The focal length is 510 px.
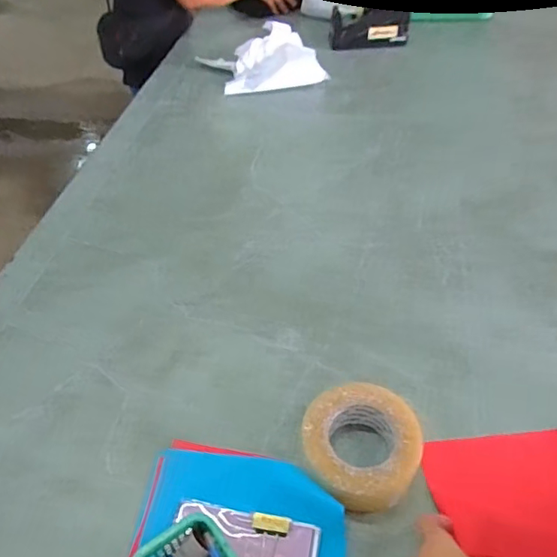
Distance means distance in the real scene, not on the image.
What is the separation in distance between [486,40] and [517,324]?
110.0cm

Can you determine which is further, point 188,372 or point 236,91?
point 236,91

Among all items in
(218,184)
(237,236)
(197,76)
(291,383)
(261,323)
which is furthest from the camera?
(197,76)

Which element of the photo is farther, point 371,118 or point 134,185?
point 371,118

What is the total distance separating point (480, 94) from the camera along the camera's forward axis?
1.223 m

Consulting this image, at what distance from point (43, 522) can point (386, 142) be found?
91.2 cm

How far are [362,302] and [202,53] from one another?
1.003 metres

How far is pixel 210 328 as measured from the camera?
74.8cm

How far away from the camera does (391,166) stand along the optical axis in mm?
1024

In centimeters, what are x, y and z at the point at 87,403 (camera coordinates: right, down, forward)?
(-24.9, 16.3, 66.2)

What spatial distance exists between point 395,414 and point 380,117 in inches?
31.60

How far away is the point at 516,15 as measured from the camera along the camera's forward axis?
1561 millimetres

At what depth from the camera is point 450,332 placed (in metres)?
0.737

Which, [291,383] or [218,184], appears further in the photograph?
[218,184]

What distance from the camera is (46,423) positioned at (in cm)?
64.4

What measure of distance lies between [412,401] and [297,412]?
14.8 cm

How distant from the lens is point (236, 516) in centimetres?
55.4

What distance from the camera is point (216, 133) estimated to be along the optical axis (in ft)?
3.771

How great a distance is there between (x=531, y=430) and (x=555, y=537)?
0.422ft

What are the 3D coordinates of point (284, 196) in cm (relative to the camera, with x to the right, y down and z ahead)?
(1.1, -15.8, 97.6)

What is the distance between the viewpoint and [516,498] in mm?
560

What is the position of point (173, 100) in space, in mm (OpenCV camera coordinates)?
(-264, -444, 1271)

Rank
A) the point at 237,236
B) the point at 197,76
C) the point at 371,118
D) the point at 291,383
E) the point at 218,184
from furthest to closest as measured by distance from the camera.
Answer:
1. the point at 197,76
2. the point at 371,118
3. the point at 218,184
4. the point at 237,236
5. the point at 291,383
